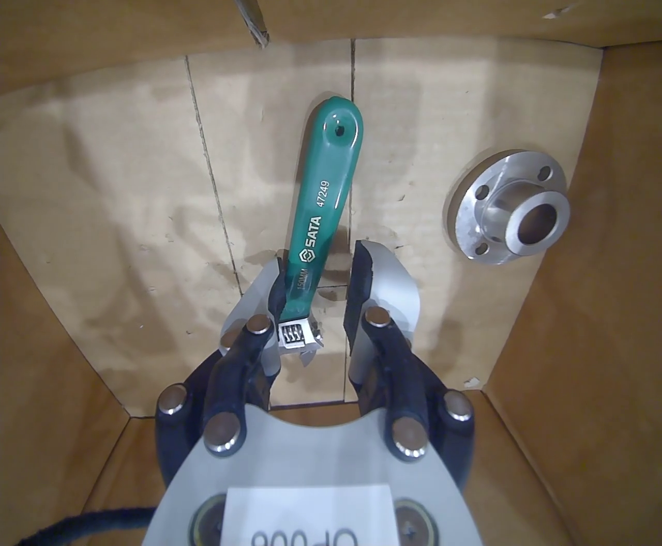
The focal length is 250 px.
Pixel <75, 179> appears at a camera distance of 10.4 cm.
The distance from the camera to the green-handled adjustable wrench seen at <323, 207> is 10.7 cm.
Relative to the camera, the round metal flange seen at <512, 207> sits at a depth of 9.8 cm.
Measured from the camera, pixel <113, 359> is 15.8 cm away.
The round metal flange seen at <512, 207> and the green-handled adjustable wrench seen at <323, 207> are 7.9 cm apart.
